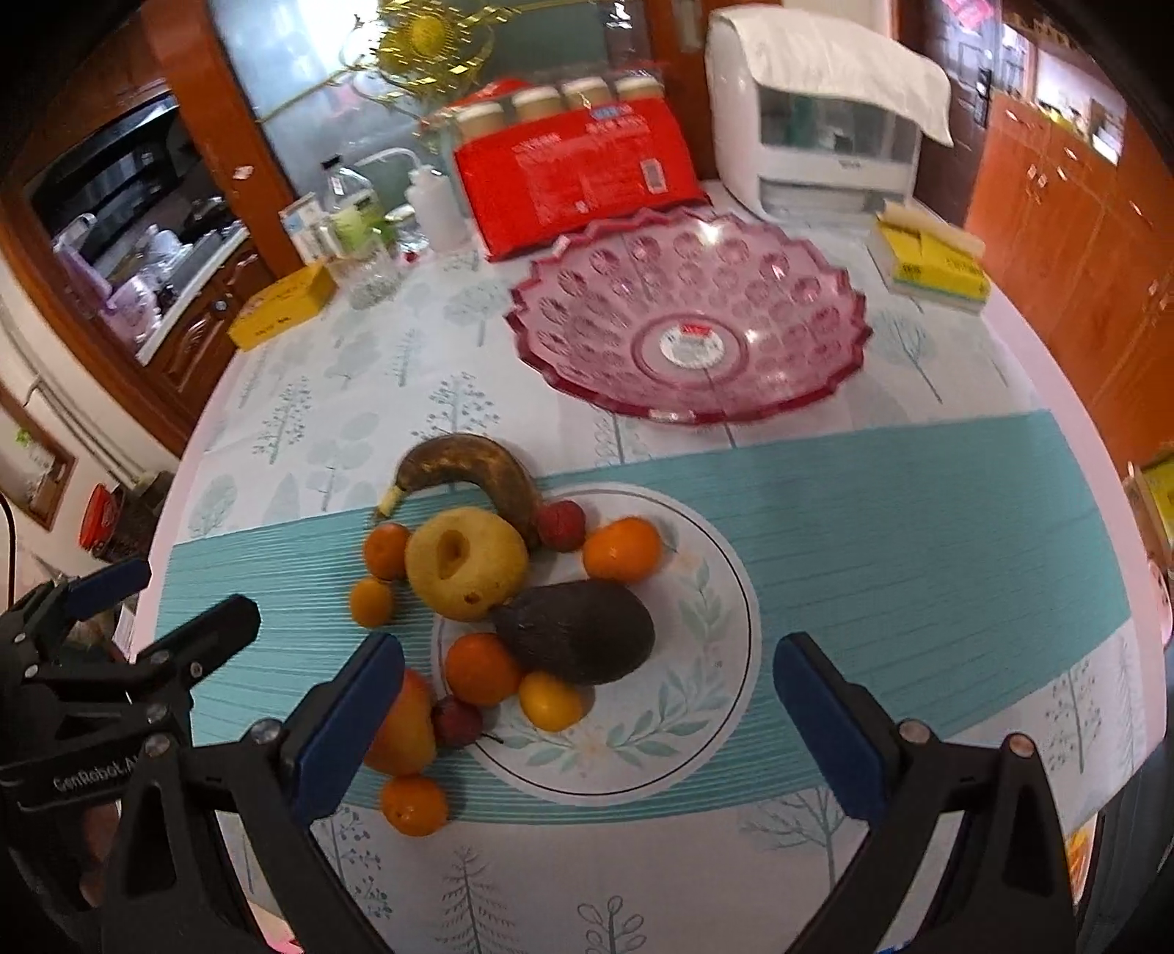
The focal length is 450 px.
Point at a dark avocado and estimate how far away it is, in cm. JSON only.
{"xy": [585, 630], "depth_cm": 21.5}
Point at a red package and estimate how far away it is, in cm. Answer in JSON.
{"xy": [536, 180], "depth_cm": 40.8}
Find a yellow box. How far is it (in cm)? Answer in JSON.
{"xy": [295, 299], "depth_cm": 49.7}
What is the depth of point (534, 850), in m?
0.20
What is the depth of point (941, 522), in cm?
25.1
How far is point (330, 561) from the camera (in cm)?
31.7
